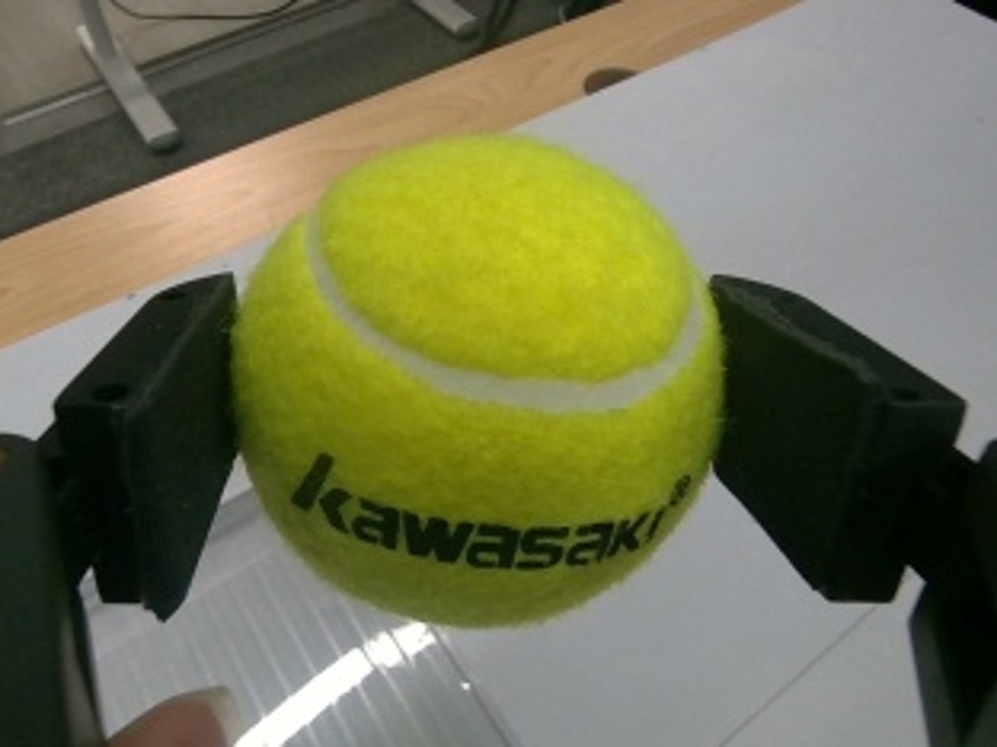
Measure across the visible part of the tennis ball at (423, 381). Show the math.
Physical size: about 6.8 cm
Edge pixels: (234, 381), (720, 381)
Apparent size = 720 - 234 = 486 px
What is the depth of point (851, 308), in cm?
33.7
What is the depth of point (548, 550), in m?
0.085
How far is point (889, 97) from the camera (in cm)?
43.8
